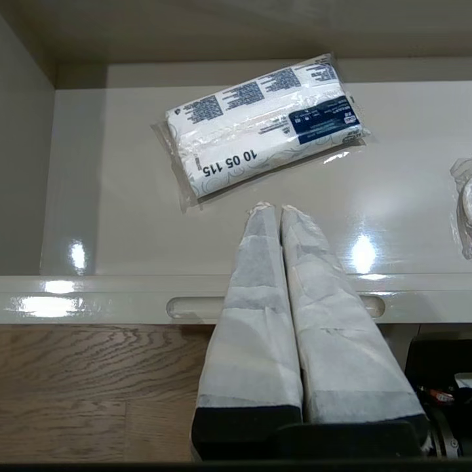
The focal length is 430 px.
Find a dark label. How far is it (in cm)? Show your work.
Position in the image: (324, 120)
Edge pixels: (294, 129), (352, 109)
Span in the image = √((352 − 294)² + (129 − 109)²) = 61 px
Physical span ≈ 6.6 cm
Distance from the camera = focal length × physical span / span in the image = 430 × 6.6 / 61 = 46.5 cm
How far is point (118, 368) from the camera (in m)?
0.819
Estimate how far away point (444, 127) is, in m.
0.473
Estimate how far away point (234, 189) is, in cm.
46.4
